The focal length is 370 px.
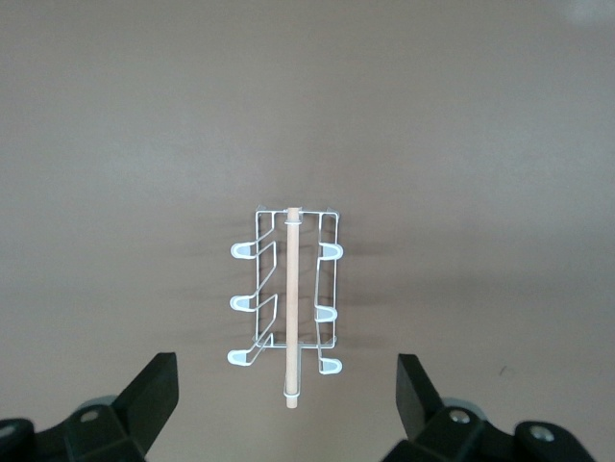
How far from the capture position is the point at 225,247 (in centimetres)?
61.6

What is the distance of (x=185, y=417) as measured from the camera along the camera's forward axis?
64.9cm

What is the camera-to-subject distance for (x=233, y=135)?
595 millimetres

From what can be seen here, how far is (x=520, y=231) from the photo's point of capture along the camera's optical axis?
614mm

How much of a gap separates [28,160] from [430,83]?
657 millimetres

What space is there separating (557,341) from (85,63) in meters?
0.905

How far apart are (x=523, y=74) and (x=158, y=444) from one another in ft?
2.869

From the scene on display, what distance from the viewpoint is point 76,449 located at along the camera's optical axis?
9.2cm

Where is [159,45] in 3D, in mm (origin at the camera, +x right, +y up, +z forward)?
(-236, 297, 580)

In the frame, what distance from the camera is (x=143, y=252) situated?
616 mm

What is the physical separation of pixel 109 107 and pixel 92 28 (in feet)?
0.397

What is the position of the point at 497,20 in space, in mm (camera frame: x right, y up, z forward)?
(292, 334, 576)

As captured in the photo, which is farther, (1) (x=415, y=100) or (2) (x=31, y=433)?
(1) (x=415, y=100)

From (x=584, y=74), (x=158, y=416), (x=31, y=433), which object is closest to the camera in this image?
(x=31, y=433)

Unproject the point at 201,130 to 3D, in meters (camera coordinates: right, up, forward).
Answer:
(-0.175, 0.167, 0.595)

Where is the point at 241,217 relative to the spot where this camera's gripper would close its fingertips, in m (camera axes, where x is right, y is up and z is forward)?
(-0.102, 0.092, 0.446)

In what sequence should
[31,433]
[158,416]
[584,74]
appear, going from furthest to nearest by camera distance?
[584,74] > [158,416] > [31,433]

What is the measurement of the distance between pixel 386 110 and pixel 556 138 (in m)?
0.280

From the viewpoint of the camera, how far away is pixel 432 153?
59.9cm

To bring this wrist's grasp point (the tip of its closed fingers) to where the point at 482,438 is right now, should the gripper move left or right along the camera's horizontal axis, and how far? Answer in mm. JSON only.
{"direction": "right", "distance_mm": 57}

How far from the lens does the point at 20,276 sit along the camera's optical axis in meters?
0.619

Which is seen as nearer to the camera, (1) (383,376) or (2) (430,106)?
(2) (430,106)

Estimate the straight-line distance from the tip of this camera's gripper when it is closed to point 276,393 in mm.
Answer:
527

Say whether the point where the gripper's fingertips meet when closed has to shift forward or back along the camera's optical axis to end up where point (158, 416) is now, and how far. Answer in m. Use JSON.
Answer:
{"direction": "back", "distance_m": 0.031}

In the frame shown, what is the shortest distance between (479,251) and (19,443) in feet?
2.079

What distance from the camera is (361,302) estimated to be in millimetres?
627

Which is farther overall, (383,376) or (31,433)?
(383,376)
